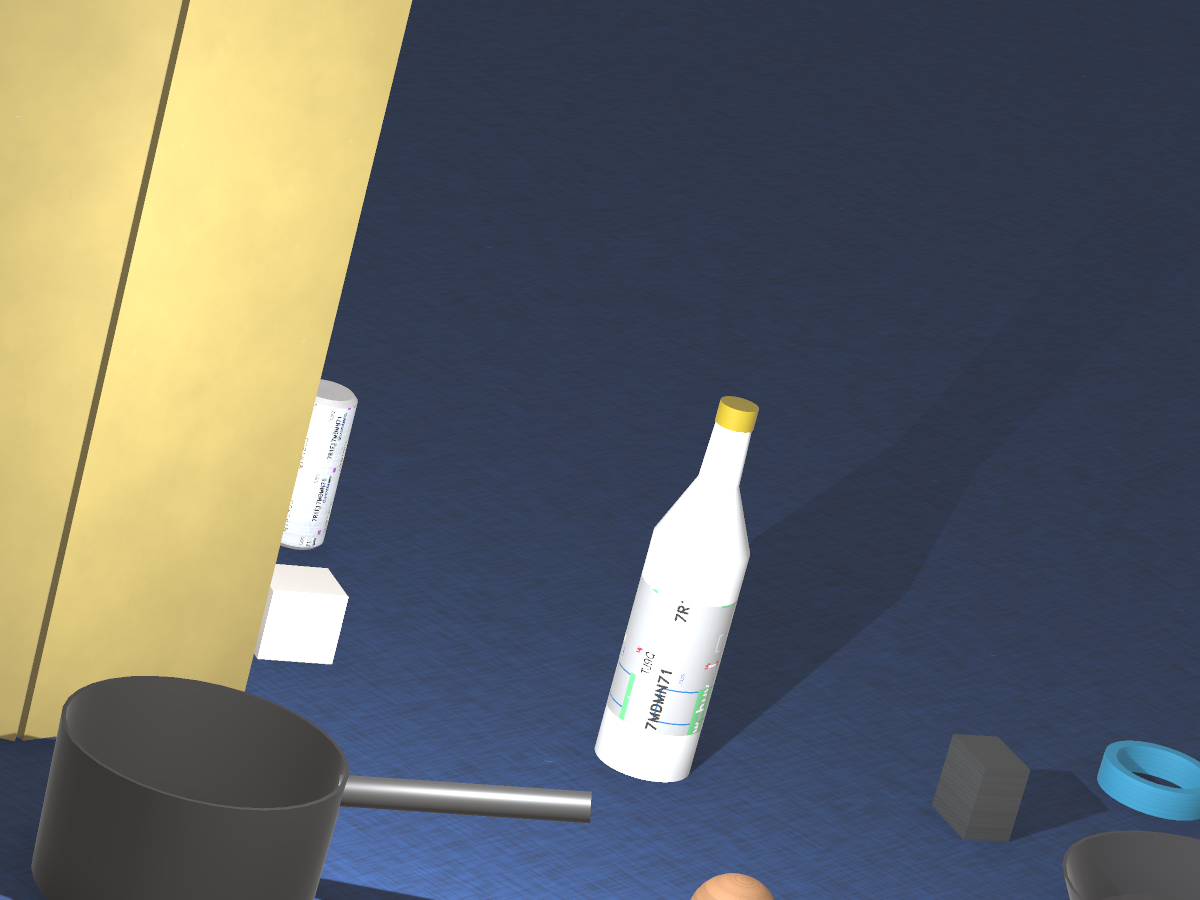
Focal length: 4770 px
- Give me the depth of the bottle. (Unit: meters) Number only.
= 3.61
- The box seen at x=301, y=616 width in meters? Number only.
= 0.06
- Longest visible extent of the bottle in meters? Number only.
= 0.31
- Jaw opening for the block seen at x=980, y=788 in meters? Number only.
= 0.07
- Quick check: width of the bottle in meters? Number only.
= 0.08
